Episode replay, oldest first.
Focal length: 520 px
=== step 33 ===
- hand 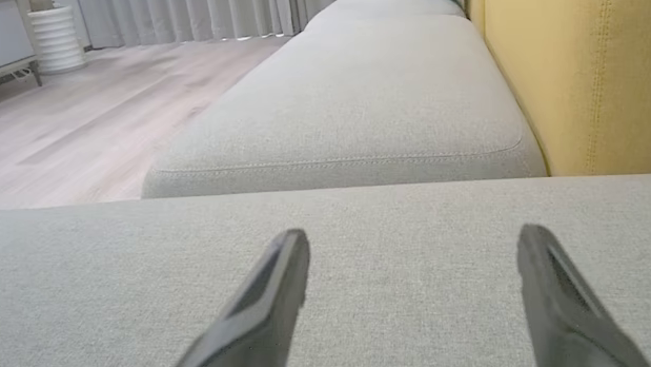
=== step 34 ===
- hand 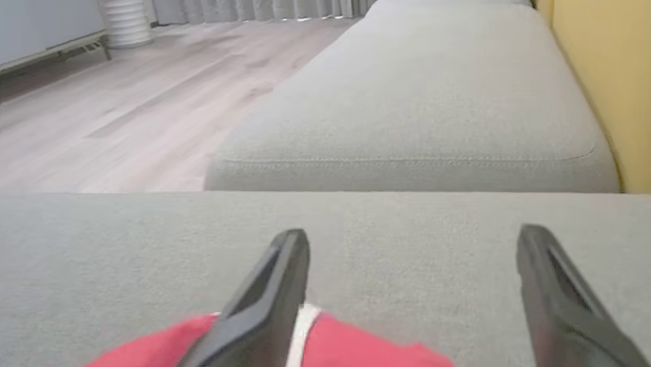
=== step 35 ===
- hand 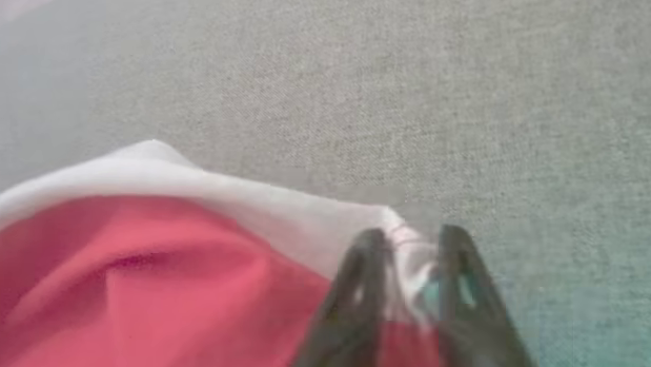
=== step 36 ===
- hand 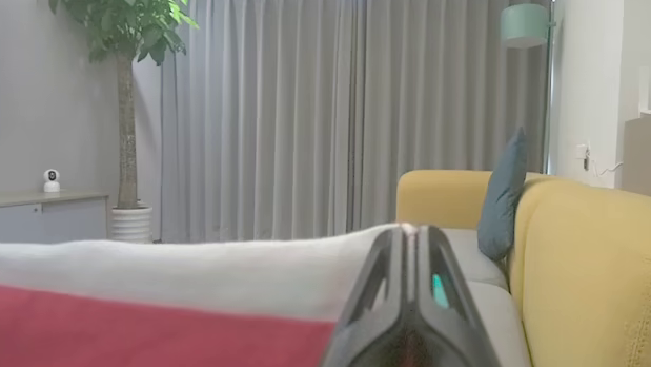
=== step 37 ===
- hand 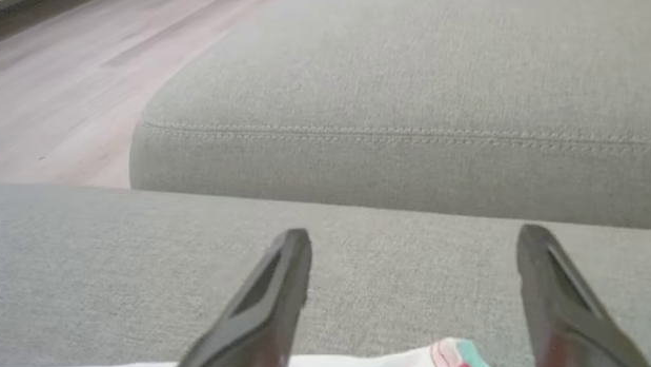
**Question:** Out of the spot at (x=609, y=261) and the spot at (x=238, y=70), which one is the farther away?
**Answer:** the spot at (x=238, y=70)

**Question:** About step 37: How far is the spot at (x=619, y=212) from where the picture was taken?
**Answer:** approx. 0.332 m

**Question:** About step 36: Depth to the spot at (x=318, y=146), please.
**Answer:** approx. 4.058 m

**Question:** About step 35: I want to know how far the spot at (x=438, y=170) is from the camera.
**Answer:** approx. 0.160 m

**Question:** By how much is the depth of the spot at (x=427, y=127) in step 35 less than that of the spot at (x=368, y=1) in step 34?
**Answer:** 3.615 m

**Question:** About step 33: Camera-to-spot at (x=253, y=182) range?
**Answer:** approx. 0.700 m

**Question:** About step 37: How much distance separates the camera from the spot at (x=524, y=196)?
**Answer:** approx. 0.353 m

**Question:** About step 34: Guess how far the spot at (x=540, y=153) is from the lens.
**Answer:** approx. 0.610 m

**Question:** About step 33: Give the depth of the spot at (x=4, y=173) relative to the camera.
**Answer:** approx. 1.858 m

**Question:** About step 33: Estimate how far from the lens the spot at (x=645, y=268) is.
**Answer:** approx. 0.308 m

